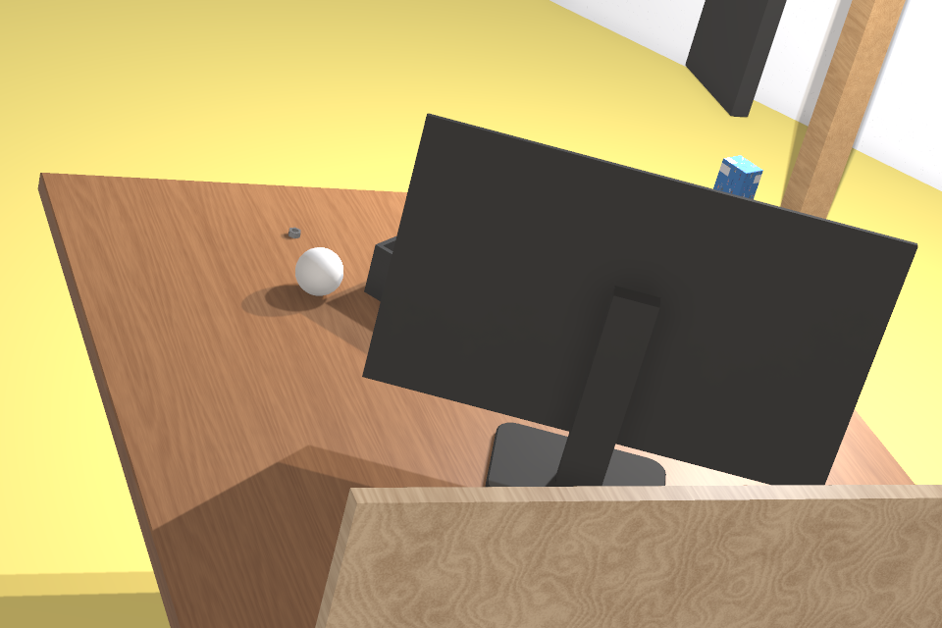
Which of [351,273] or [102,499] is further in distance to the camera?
[102,499]

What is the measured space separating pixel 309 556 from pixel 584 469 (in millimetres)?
385

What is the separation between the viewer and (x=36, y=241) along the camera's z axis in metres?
3.961

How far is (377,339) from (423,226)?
163 mm

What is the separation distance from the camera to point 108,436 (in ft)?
11.373

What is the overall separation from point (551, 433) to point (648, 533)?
2.831ft

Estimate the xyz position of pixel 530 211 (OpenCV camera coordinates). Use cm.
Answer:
(6.8, -11.7, 234.0)

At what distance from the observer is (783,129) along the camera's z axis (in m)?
5.344

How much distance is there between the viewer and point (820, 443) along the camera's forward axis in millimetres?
2442

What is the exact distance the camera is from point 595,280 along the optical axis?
7.784ft

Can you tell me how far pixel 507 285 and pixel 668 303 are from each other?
0.189 m

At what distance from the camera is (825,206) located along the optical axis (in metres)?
4.844

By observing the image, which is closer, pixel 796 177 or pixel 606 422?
pixel 606 422

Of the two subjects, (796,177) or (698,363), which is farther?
(796,177)

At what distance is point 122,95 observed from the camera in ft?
15.085

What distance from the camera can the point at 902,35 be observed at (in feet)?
16.970

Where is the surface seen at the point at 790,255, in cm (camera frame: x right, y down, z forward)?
(36.4, -6.7, 232.9)
